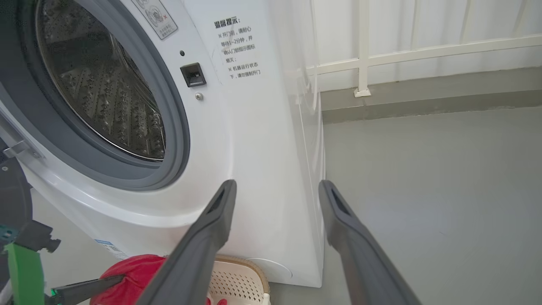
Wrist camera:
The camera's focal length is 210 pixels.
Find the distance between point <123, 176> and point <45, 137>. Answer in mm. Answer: They're about 143 millimeters apart.
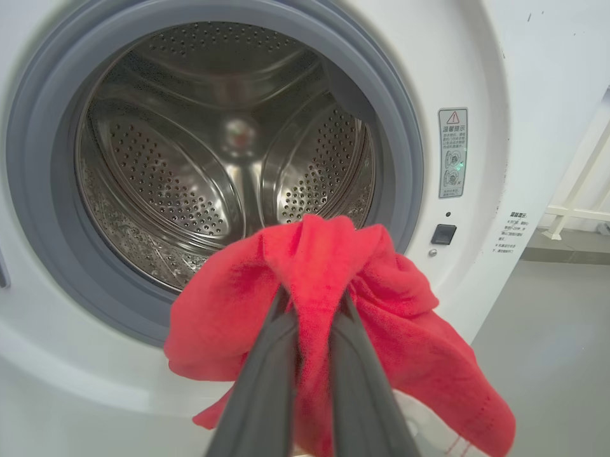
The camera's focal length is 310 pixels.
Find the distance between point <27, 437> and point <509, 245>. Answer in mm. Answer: They're about 546 millimeters apart.
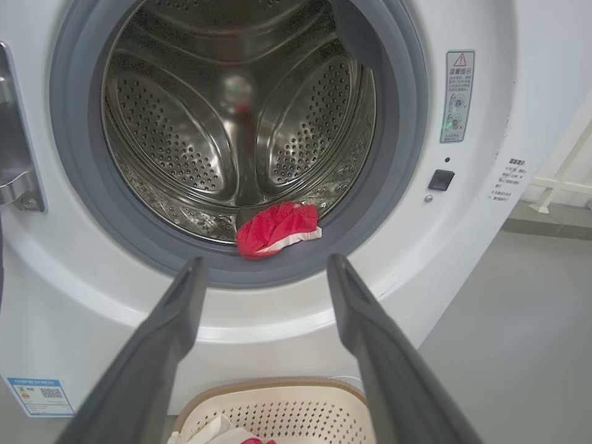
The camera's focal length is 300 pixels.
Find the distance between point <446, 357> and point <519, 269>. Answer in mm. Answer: They're about 636 millimeters apart.
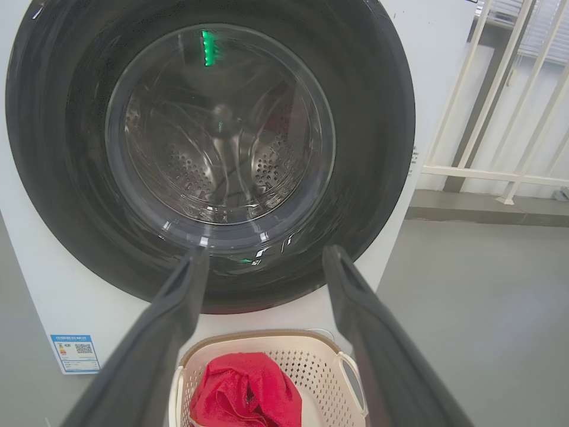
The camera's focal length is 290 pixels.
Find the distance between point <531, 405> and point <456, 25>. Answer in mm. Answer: They're about 763 millimeters apart.
